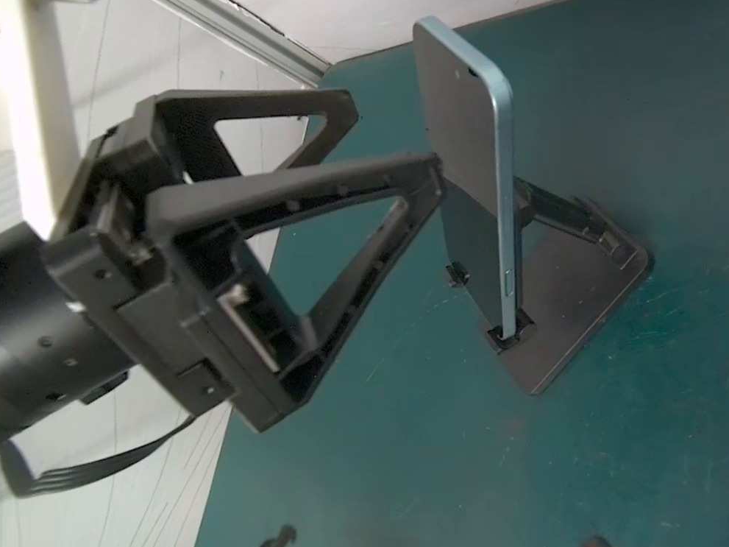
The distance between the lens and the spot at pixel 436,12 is 47.2 cm.
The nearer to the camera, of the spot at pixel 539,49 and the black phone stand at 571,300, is the black phone stand at 571,300.
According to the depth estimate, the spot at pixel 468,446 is 34.9 cm from the camera.
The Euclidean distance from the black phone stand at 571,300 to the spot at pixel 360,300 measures 19.6 cm.
